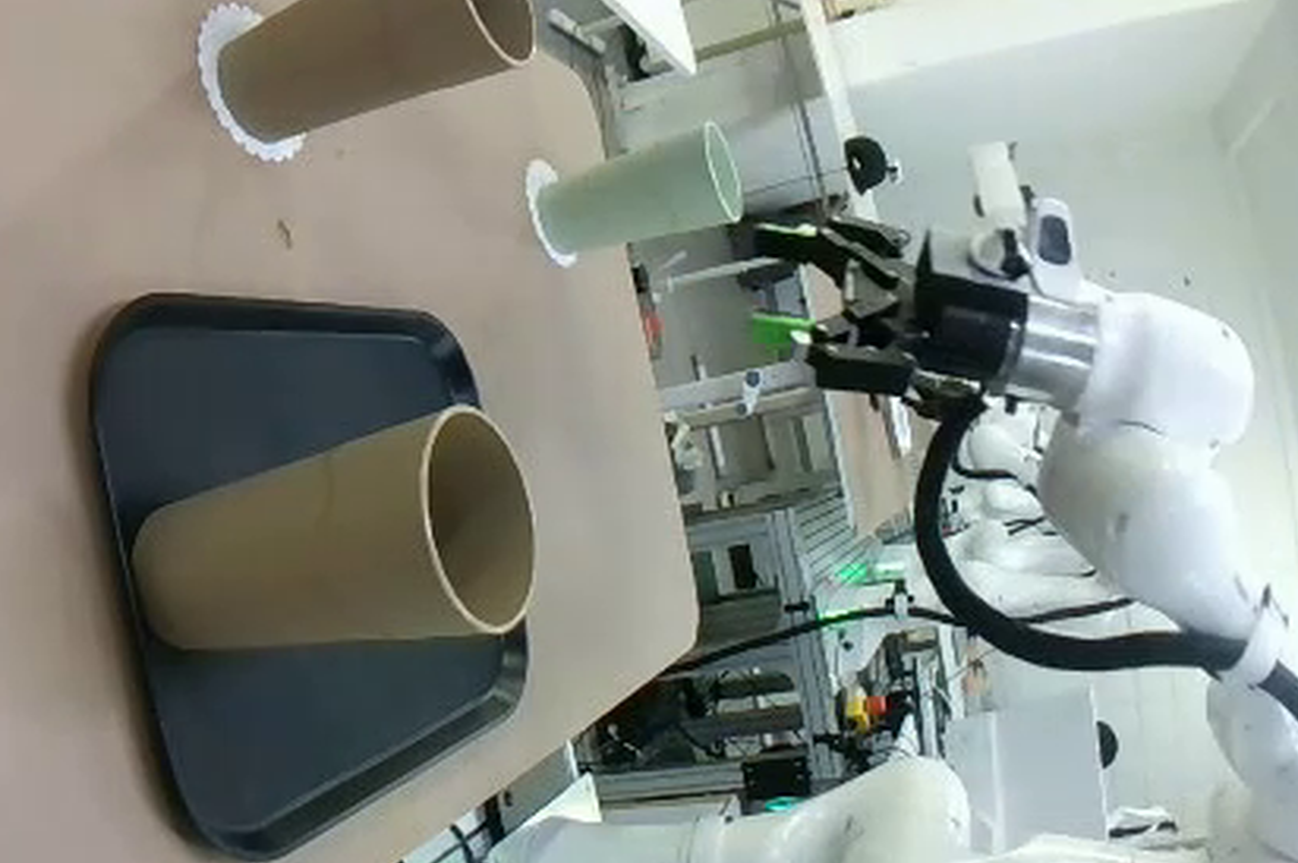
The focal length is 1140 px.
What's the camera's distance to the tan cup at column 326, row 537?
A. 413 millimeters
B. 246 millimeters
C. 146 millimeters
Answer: A
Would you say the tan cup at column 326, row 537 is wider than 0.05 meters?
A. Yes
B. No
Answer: A
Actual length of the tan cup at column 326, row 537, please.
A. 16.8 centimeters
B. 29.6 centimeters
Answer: A
